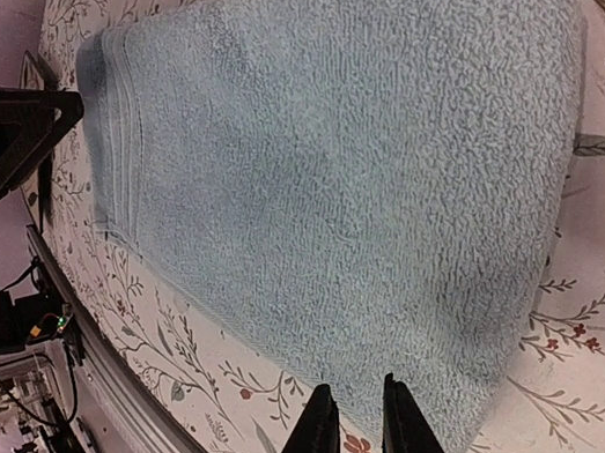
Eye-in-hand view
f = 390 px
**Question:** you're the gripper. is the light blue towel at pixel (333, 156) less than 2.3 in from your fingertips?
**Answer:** No.

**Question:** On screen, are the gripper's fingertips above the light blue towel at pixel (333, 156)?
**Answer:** No.

